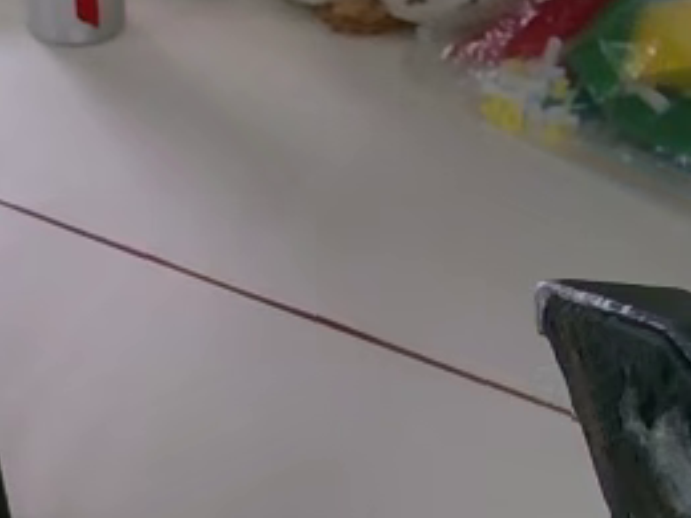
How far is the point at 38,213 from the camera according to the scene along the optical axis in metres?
0.415

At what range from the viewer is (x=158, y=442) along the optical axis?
336 mm

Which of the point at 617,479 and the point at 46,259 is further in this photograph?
the point at 46,259

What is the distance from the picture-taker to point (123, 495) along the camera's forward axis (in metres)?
0.316

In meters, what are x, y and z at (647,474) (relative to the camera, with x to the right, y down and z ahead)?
(0.023, 0.017, 0.085)

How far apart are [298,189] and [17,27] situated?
189 mm

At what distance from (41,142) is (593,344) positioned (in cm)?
39.4

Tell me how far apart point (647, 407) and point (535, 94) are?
0.412 m

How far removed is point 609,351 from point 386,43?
18.67 inches

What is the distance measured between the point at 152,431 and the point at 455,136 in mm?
217

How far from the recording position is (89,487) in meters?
0.316

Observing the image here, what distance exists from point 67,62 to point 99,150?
0.248ft

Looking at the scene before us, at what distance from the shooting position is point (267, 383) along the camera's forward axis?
1.198 feet

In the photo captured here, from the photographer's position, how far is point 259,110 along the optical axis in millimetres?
494

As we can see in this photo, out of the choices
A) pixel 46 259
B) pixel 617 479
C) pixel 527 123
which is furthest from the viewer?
pixel 527 123

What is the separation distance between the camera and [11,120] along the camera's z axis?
0.462 meters

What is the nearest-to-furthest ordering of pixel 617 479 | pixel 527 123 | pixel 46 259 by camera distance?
pixel 617 479 < pixel 46 259 < pixel 527 123

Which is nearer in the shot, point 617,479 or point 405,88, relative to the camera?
point 617,479

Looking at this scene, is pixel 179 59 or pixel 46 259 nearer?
pixel 46 259

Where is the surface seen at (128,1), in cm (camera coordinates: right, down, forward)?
(-11.6, -13.9, 56.1)

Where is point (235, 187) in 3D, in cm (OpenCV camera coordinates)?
(-4.7, -3.0, 44.6)

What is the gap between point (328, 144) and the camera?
1.560 ft

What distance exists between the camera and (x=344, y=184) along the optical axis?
455mm
